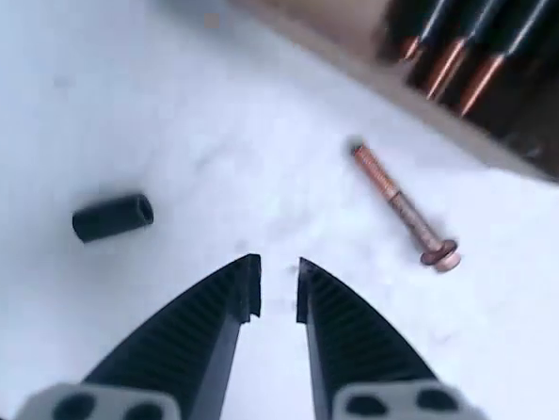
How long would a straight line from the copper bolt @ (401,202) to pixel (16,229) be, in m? It's about 0.193 metres.
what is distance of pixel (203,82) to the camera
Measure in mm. It's 199 millimetres away.
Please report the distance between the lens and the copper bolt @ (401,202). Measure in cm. 20.1 centimetres, roughly.
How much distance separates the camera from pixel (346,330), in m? Close to 0.102 metres.
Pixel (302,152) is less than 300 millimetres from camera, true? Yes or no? Yes
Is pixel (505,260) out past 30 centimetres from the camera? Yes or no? No
